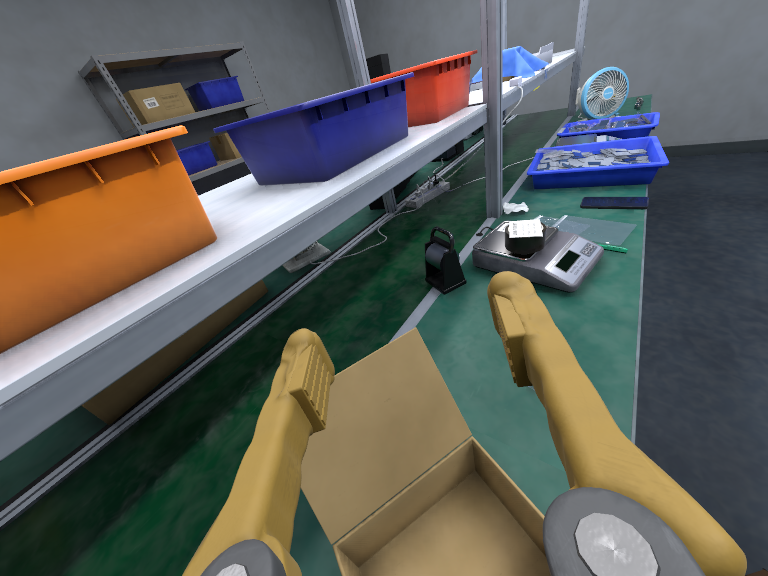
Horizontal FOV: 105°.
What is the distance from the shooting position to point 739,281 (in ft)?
4.93

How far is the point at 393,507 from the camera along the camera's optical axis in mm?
342

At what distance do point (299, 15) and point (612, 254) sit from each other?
14.870ft

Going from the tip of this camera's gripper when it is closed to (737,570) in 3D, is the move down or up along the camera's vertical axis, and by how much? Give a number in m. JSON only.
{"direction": "down", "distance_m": 0.018}

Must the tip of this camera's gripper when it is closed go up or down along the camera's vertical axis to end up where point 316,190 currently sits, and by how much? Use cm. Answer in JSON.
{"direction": "up", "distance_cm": 18.0}

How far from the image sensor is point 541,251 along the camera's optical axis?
72.4 cm

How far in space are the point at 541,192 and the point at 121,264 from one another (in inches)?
49.08

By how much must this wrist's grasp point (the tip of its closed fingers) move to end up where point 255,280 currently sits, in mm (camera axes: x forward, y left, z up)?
(236, 172, 29)

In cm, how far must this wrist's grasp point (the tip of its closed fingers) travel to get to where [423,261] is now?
80.6

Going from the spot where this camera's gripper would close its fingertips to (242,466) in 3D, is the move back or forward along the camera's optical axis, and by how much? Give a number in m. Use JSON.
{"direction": "back", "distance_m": 0.053}

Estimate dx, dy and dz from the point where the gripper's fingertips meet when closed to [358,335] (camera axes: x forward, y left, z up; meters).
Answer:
(0.583, 0.072, -0.097)

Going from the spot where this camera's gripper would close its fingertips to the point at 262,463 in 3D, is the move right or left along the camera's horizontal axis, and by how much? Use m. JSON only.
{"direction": "left", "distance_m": 0.042}

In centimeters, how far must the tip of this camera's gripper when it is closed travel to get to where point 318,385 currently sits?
4.4

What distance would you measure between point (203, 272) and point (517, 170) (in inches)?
57.53

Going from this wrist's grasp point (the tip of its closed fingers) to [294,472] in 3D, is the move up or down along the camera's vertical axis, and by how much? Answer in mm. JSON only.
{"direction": "down", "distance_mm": 36}

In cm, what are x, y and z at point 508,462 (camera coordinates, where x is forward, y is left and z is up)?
(42.1, -17.9, -25.0)

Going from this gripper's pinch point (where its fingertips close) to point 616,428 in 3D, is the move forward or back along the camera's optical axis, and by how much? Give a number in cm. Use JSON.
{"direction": "back", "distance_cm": 7.6}

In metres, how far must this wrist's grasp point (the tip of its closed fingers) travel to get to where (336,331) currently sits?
0.63

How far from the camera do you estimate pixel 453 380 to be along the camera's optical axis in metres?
0.55

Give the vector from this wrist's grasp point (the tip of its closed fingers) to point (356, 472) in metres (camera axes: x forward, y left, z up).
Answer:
(0.197, 0.041, -0.188)
